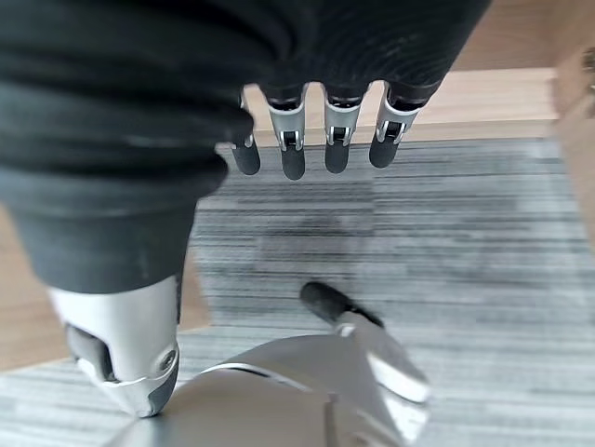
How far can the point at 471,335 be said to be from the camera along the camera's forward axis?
0.507m

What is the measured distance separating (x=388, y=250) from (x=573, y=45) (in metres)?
0.422

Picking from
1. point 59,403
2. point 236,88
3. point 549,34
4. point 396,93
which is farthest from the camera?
point 59,403

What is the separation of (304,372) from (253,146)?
12.6cm

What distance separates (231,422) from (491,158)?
24.84 inches

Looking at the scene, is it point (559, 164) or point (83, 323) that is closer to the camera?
point (83, 323)

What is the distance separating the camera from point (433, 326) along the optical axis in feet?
1.702

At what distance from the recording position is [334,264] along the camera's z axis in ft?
1.849

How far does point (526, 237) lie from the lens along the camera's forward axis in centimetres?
51.5

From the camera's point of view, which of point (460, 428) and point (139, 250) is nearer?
point (139, 250)

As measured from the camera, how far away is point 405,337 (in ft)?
1.717

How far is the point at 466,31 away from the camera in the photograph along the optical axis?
67 mm

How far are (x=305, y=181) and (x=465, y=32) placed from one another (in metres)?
0.538

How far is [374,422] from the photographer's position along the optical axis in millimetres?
146

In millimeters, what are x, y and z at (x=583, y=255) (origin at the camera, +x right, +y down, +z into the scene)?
(511, 31, 495)

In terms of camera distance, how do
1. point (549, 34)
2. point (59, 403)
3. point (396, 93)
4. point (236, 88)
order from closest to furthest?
point (236, 88) → point (396, 93) → point (549, 34) → point (59, 403)

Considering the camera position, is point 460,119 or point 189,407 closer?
point 189,407

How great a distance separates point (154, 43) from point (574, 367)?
70.0 cm

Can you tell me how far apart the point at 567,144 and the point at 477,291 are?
28.6cm

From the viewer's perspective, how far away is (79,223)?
0.054 meters

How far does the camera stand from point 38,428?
0.615 metres

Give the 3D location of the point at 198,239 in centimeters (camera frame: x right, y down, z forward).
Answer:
(-17.7, 0.5, 61.7)

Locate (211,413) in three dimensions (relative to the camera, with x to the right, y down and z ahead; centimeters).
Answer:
(-2.6, 6.4, 10.8)
